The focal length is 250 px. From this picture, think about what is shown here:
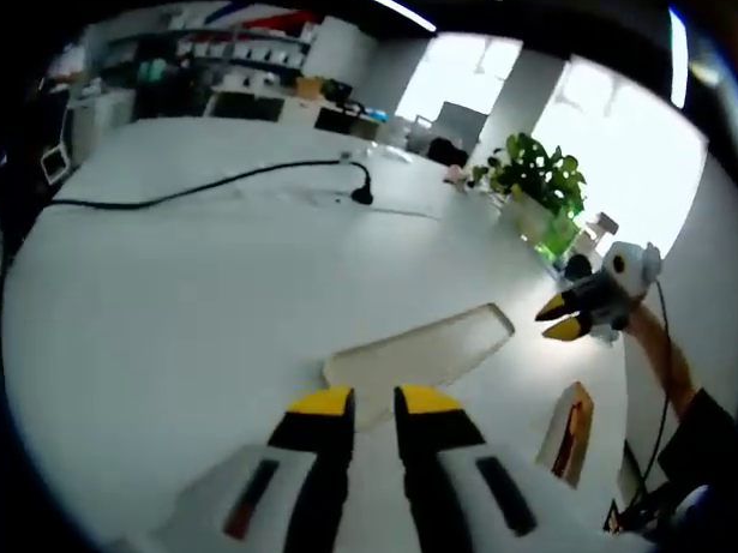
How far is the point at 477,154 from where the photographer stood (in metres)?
2.278

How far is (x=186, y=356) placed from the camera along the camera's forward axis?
11.9 cm

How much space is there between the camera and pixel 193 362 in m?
0.120

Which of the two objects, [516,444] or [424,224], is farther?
[424,224]

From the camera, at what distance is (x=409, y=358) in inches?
7.39

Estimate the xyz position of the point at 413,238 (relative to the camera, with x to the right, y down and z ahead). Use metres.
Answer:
(0.064, -0.055, 0.355)

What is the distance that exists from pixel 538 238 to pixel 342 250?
2.311ft

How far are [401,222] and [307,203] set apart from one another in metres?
0.146

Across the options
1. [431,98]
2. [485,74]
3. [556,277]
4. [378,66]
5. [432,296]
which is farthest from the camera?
[378,66]

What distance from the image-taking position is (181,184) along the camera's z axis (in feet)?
0.811

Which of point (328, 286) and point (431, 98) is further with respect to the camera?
point (431, 98)

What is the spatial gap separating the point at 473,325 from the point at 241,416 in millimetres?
230

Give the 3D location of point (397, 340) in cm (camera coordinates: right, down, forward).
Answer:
(2.3, 5.1, 19.7)

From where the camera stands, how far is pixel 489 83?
6.520 ft

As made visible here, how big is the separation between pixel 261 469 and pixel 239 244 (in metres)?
0.206

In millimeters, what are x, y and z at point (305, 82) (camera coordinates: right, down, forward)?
(-664, -1953, 1916)

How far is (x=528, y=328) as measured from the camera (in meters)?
0.292

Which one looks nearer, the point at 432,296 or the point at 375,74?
the point at 432,296

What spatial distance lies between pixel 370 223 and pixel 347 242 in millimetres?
71

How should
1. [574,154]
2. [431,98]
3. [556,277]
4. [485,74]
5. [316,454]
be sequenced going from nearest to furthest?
[316,454] < [556,277] < [574,154] < [485,74] < [431,98]

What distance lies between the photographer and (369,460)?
117mm

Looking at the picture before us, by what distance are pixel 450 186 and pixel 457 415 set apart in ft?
2.754

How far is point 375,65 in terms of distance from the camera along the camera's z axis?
350.6 cm
